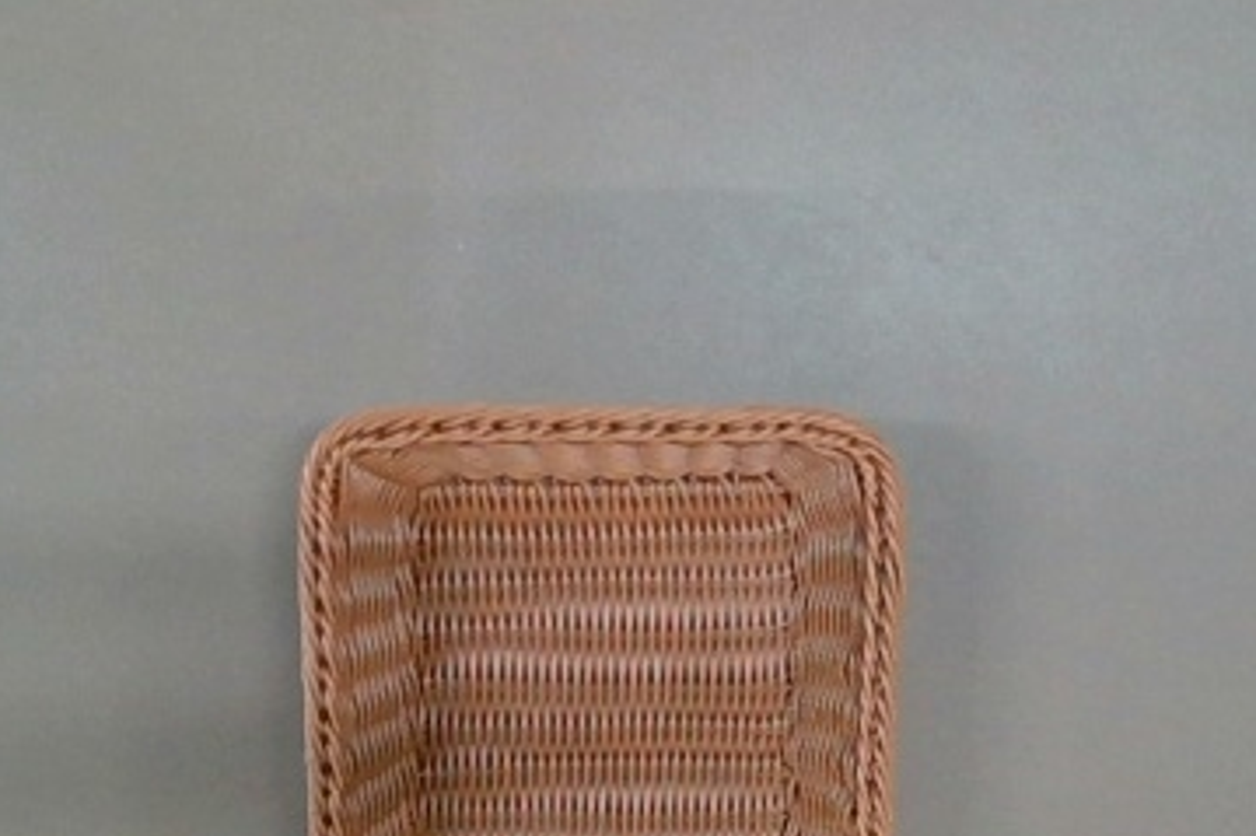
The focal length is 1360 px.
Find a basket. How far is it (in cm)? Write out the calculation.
Pixel: (607, 631)
Edges: (313, 799), (890, 799)
Apparent span = 890 − 313 = 577 px
Physical span ≈ 24.1 cm
Distance from the camera = focal length × physical span / apparent span = 1360 × 24.1 / 577 = 56.8 cm
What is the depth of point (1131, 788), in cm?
63.6
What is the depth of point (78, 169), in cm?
58.2
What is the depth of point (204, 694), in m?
0.615
